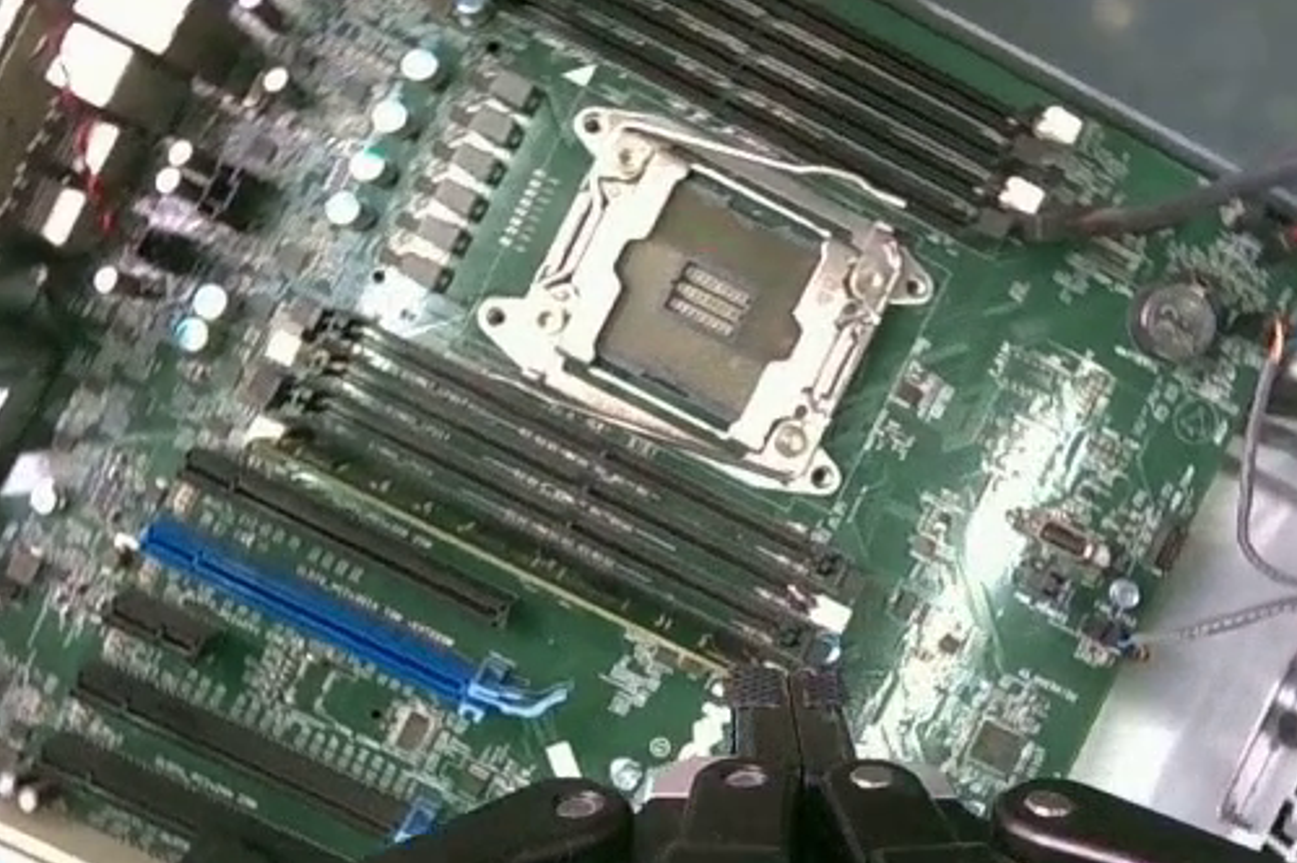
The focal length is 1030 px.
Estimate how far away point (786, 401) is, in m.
0.266
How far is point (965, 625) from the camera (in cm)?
27.4
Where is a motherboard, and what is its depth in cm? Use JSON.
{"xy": [578, 336], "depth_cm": 26.3}
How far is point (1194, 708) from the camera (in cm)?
29.3
